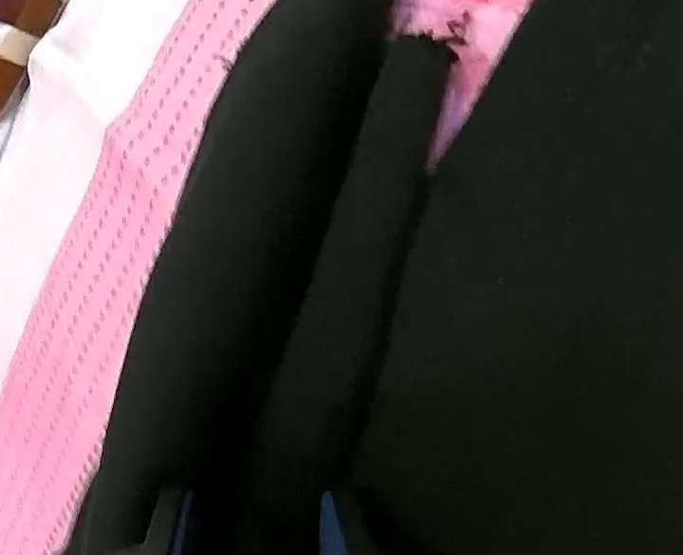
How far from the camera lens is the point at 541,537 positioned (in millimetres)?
90

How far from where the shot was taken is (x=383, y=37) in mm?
142

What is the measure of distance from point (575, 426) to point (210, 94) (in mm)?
167

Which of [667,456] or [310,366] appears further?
[310,366]

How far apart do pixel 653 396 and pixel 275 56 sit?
10.8cm

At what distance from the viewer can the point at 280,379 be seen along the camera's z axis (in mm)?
121

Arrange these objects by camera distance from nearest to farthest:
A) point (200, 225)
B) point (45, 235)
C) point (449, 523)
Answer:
point (449, 523)
point (200, 225)
point (45, 235)

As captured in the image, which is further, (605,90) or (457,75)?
(457,75)

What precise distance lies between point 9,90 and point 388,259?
389 millimetres

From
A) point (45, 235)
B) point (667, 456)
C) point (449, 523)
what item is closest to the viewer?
point (667, 456)

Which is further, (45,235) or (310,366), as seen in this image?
(45,235)

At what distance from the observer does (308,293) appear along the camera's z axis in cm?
12.6

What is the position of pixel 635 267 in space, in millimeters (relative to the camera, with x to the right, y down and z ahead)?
(51, -3, 92)

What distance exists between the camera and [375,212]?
0.124m

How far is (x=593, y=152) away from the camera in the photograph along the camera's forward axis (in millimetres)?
102

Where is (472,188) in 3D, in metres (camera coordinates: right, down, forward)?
(0.027, -0.019, 0.117)

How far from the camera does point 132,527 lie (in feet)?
0.351

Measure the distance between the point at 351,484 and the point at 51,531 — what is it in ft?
0.544

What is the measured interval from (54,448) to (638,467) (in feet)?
0.735

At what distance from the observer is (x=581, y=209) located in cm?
10.1

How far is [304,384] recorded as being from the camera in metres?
0.120

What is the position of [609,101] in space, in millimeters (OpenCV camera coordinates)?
(52, -35, 101)
